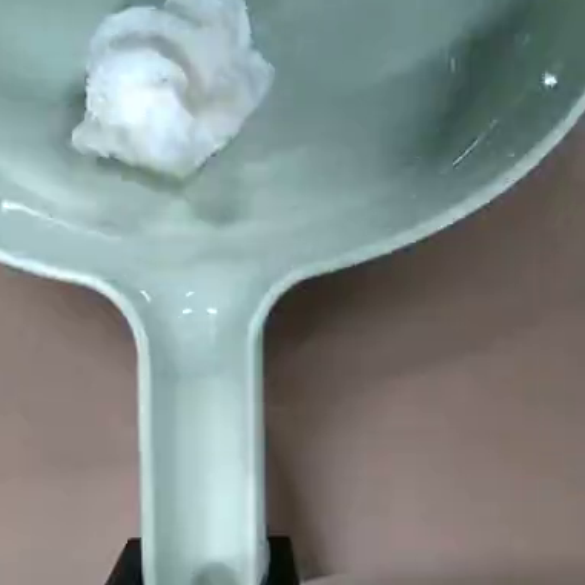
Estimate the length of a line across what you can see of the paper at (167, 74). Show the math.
True size ≈ 5.9 cm
Opposite edges: (88, 59), (265, 94)
Size in the image = √((265 − 88)² + (94 − 59)²) = 180 px
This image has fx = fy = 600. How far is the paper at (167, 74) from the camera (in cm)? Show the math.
Depth = focal length × true size ÷ size in the image = 600 × 5.9 ÷ 180 = 19.7 cm
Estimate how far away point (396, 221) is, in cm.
15.0
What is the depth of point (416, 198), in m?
0.163
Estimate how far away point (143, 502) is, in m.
0.144
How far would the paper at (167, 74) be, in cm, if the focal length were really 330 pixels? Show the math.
Depth = focal length × true size ÷ size in the image = 330 × 5.9 ÷ 180 = 10.8 cm
